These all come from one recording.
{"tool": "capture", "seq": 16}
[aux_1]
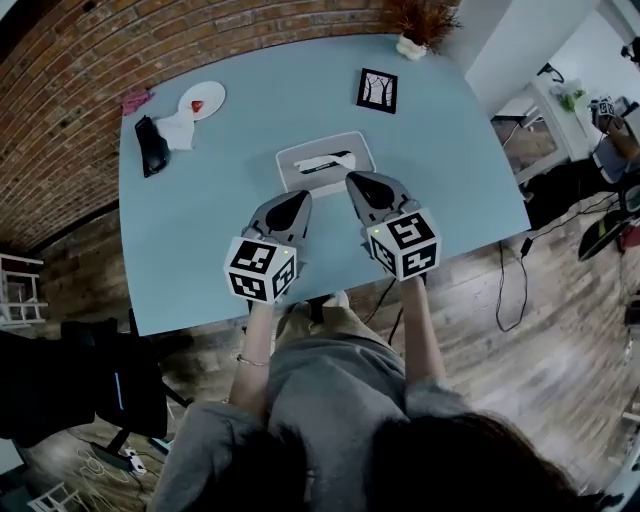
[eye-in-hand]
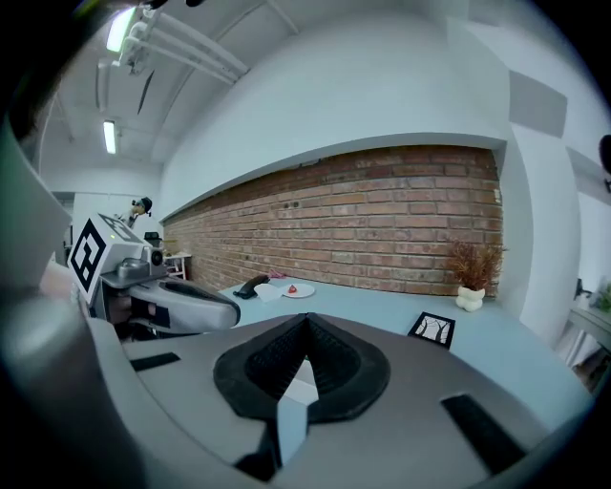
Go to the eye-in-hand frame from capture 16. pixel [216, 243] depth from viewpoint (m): 1.3
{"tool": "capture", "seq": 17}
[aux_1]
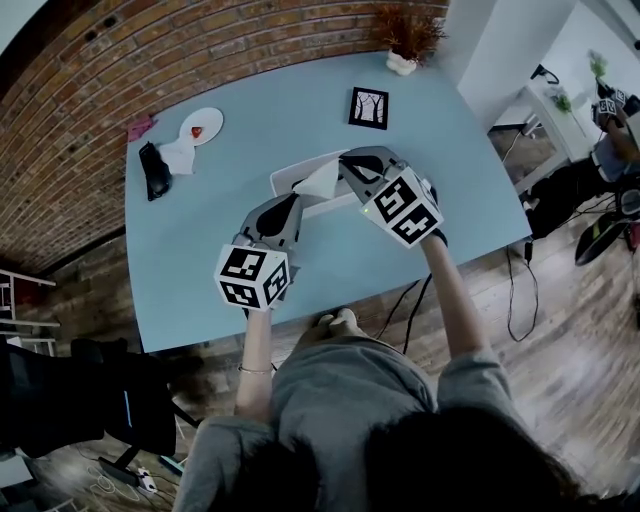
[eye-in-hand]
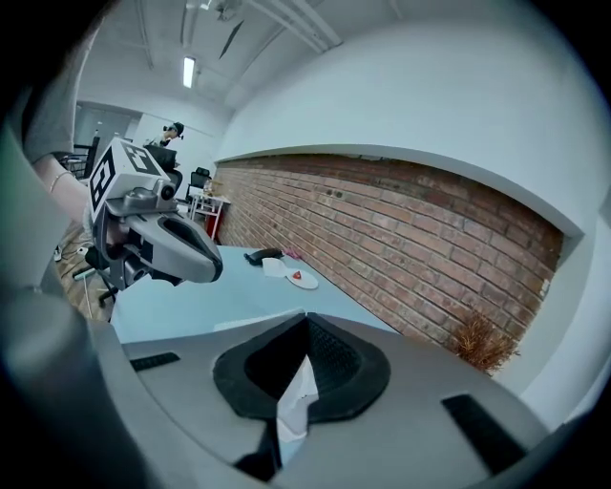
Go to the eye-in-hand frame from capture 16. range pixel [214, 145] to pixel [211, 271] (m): 1.3
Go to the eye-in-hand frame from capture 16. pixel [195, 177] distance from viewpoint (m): 1.3
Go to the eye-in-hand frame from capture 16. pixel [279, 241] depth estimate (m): 0.9
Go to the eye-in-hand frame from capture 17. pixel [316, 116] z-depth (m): 0.8
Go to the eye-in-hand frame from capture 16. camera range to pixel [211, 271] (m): 1.4
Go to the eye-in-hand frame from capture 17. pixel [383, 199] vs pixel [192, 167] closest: pixel [383, 199]
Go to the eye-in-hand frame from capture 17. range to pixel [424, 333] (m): 0.4
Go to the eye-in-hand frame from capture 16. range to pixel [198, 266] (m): 1.6
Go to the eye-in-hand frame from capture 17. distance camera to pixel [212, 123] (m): 2.8
